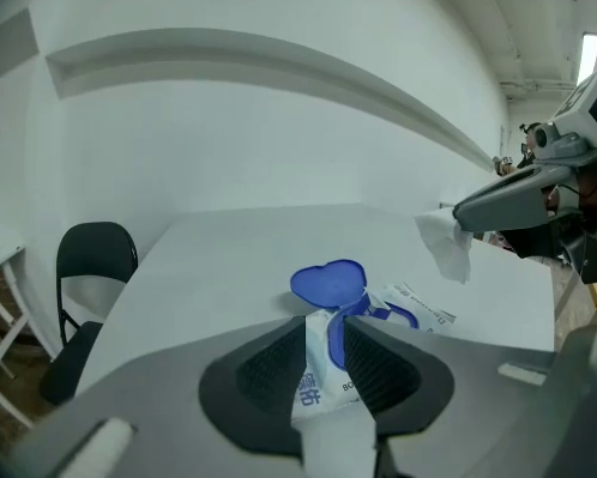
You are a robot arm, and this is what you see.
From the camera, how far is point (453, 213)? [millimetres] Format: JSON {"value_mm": 125}
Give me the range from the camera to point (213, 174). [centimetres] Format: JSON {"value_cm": 72.3}
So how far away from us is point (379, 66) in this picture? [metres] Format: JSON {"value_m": 0.646}
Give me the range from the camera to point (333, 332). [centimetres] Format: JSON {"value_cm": 16.2}
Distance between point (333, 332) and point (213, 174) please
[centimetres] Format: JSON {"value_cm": 77.7}
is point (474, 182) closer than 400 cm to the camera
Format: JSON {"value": true}
